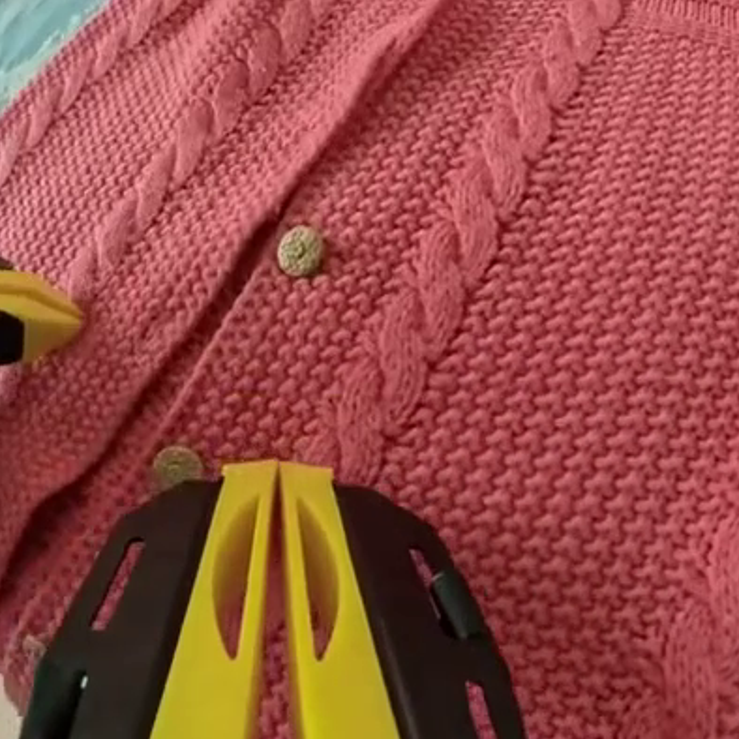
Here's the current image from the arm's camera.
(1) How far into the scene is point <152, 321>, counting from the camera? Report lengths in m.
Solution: Estimated at 0.166 m.
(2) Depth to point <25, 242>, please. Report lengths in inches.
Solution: I'd estimate 7.5 in.
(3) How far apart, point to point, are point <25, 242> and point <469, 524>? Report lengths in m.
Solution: Estimated: 0.204 m.
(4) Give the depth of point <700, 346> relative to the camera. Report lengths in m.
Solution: Point <700, 346> sits about 0.149 m away.
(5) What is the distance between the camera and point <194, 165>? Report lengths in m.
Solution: I'd estimate 0.184 m.
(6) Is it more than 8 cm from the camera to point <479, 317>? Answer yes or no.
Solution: yes
